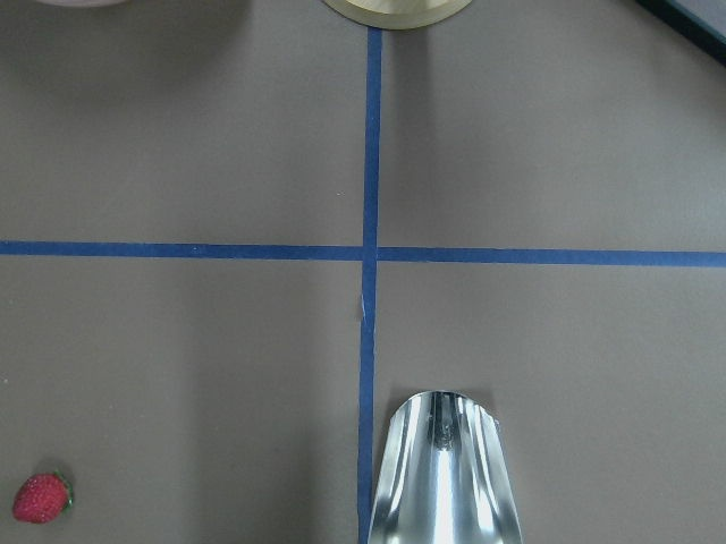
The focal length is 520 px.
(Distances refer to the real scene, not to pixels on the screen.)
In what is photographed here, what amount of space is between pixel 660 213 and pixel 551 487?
204 mm

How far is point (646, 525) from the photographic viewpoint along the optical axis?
0.359 m

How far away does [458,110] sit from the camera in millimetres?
367

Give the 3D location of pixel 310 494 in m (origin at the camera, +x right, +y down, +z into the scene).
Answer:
(-0.038, 0.157, 0.367)

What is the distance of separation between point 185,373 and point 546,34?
0.347m

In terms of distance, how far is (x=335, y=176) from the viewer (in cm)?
36.9

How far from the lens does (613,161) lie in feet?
1.191

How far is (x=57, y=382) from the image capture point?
373 millimetres

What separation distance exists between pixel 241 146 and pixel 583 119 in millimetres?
240

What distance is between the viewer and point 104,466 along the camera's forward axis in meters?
0.372

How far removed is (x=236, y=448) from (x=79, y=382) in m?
0.121

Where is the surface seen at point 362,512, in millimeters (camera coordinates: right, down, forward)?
(-1, 169, 366)

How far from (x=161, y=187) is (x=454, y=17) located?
0.239 meters

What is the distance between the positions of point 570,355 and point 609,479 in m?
0.090

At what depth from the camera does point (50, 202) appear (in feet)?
1.231

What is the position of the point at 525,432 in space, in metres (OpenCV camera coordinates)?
(0.112, 0.112, 0.363)

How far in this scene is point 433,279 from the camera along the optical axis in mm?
366

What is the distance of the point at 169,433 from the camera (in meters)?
0.370
